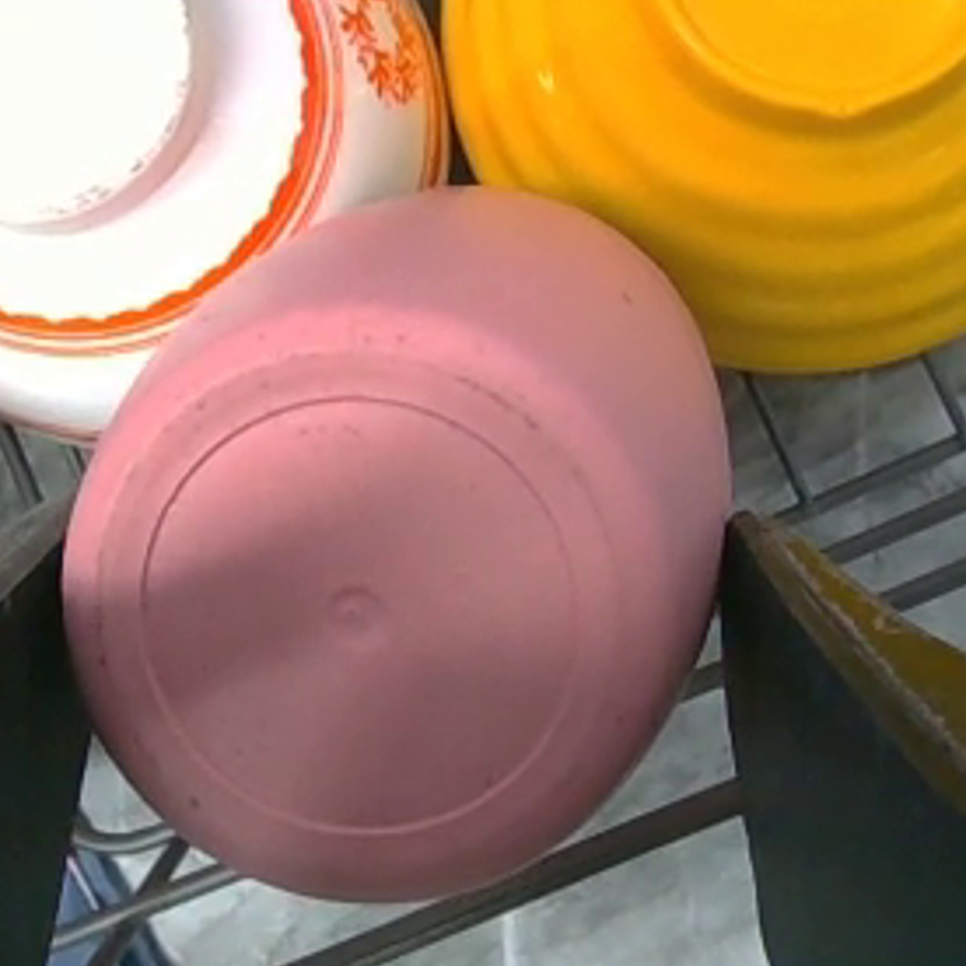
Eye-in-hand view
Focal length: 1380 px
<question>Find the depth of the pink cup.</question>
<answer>115 mm</answer>
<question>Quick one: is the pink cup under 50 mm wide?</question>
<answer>No</answer>
